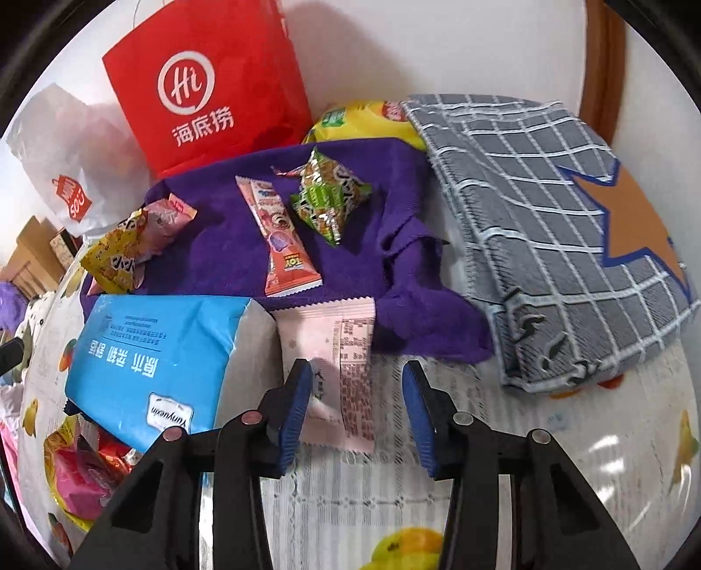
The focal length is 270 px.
Q1. Check which of the green packet seen at column 326, row 197 and the blue tissue pack seen at column 157, row 359 is farther from the camera.
A1. the green packet

Q2. The spot at pixel column 548, row 197 closer than 10cm to the lens? True or false?
A2. false

Q3. In terms of distance to the camera, which is greater: the spot at pixel column 244, row 176 or the folded grey checked cloth seen at column 548, row 228?
A3. the spot at pixel column 244, row 176

Q4. Any idea how far the long pink stick packet seen at column 280, row 237 is from the folded grey checked cloth seen at column 548, row 228, in centimetres?
A4. about 19.5cm

